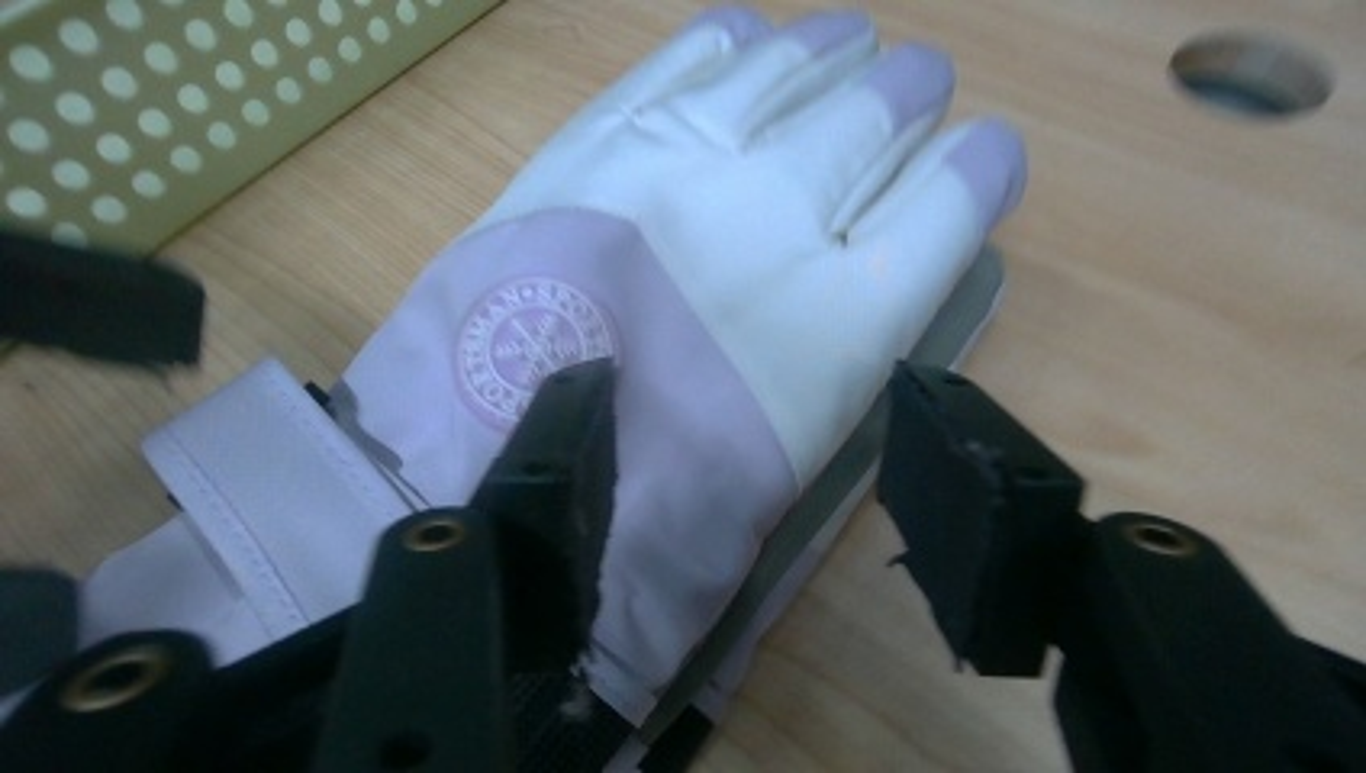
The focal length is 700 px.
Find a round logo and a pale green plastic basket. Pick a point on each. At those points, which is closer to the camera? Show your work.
Round logo: at (533, 330), depth: about 12.5 cm
Pale green plastic basket: at (162, 91), depth: about 23.2 cm
Depths: 12.5 < 23.2
Closer: round logo
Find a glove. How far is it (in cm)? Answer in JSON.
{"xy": [732, 236], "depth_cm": 14.4}
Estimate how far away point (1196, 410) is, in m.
0.184
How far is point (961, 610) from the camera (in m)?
0.077
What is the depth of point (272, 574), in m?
0.101
